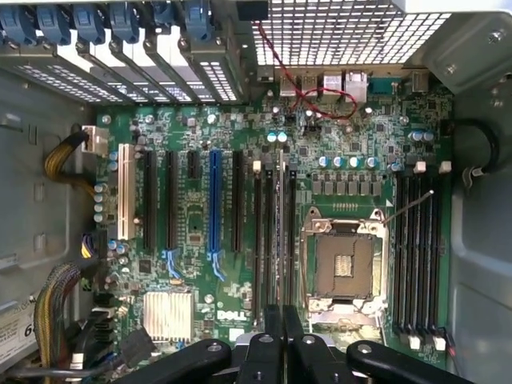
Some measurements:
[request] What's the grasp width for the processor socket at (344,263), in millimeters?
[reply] 78
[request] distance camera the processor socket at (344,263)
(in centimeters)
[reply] 28.1
